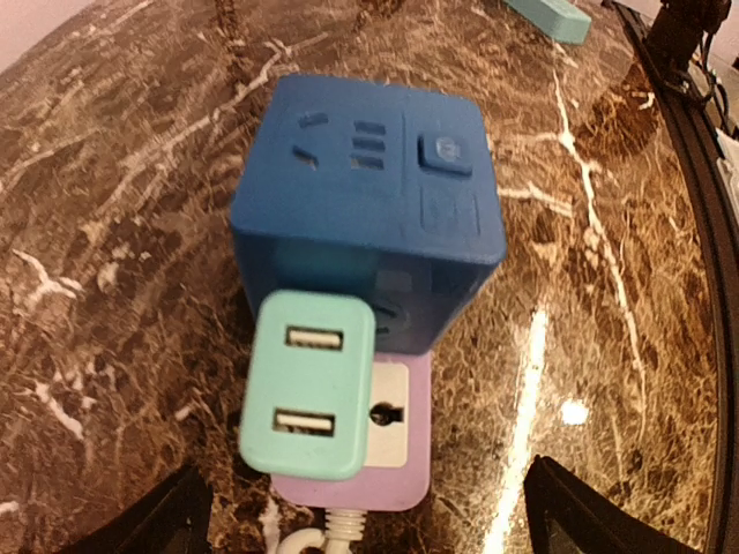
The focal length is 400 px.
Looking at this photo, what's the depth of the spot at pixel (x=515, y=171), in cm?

21.5cm

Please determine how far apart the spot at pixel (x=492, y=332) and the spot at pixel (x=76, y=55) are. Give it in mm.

441mm

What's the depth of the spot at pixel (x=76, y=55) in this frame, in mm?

285mm

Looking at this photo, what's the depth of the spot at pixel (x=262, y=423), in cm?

7.3cm

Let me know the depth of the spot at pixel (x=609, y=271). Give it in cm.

18.5cm

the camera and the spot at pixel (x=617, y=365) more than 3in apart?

yep

